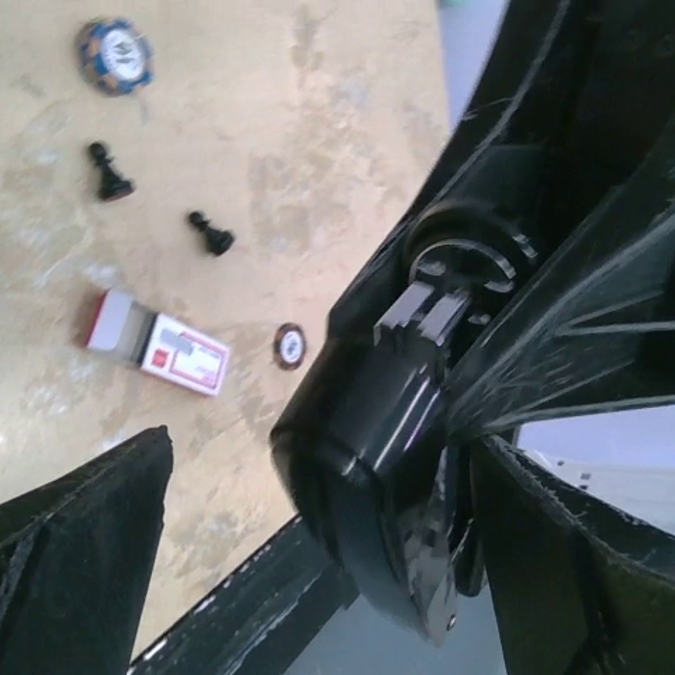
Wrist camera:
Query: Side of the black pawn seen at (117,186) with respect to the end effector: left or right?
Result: Left
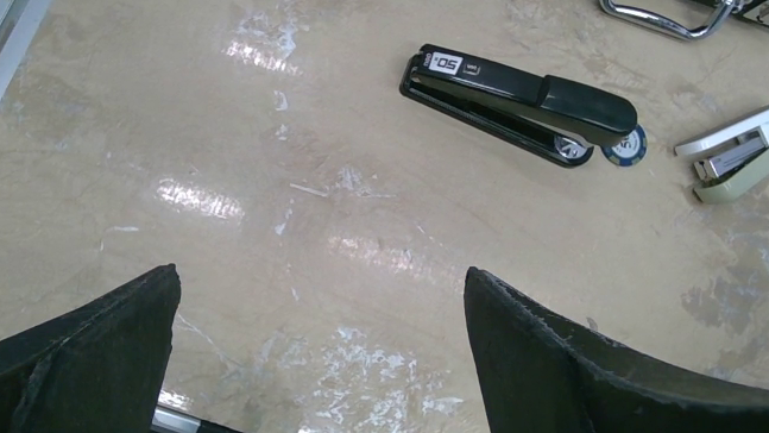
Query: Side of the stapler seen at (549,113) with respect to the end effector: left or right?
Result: Right
